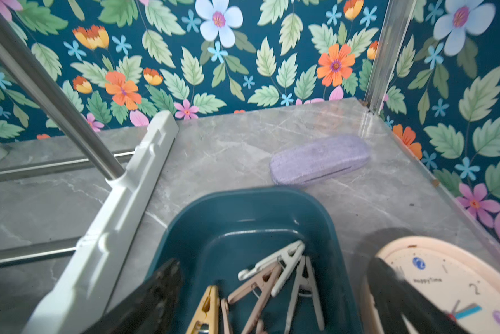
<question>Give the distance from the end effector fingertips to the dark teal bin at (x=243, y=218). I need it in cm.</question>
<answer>I estimate 13.3 centimetres.</answer>
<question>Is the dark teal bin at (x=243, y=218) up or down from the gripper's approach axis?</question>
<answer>It's down.</answer>
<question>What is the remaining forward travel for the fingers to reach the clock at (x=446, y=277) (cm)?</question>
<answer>Looks like 4.3 centimetres.</answer>
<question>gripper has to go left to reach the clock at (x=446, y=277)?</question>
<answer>no</answer>
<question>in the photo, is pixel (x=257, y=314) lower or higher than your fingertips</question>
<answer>Pixel (x=257, y=314) is lower in the photo.</answer>
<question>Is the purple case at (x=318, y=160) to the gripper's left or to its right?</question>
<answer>Looks like right.</answer>
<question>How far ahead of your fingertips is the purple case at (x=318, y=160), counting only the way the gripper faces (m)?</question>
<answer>Roughly 0.183 metres ahead of the tips.</answer>
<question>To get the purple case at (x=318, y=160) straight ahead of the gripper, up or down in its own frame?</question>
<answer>Go down.</answer>
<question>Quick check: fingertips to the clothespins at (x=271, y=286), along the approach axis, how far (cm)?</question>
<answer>5.0 centimetres ahead.</answer>
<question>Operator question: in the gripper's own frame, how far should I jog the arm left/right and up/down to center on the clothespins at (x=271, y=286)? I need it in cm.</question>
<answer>It's 0.1 centimetres to the right and 9.4 centimetres down.</answer>
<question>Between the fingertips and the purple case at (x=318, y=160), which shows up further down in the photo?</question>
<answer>The fingertips are further down in the photo.</answer>
